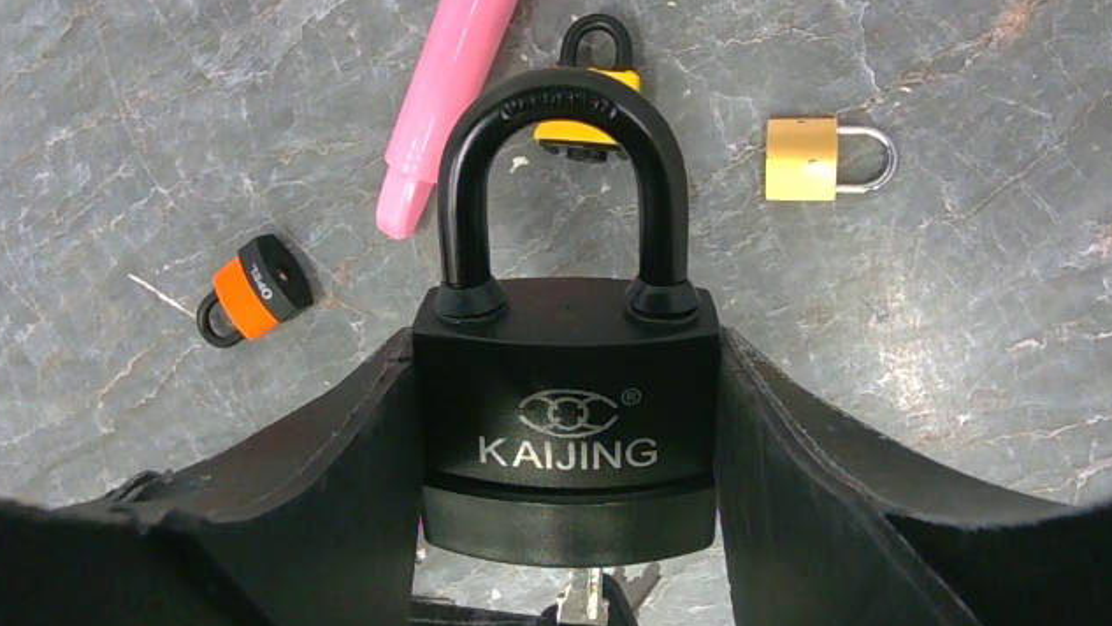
Input: Range to the padlock at pixel column 564, row 363?
A. 63 mm
B. 252 mm
C. 126 mm
Output: C
Input: Give me the width of the padlock at pixel column 564, row 363, please.
A. 88 mm
B. 241 mm
C. 145 mm
D. 53 mm
Output: D
Input: What does the padlock at pixel column 564, row 363 measure lengthwise?
A. 87 mm
B. 190 mm
Output: A
Input: Estimate the distance that separates the orange-and-black lock at pixel column 259, row 296 and the padlock at pixel column 564, row 363.
A. 323 mm
B. 69 mm
C. 150 mm
Output: A
Input: is the orange-and-black lock at pixel column 259, row 296 thinner than 80 mm across
A. Yes
B. No
Output: A
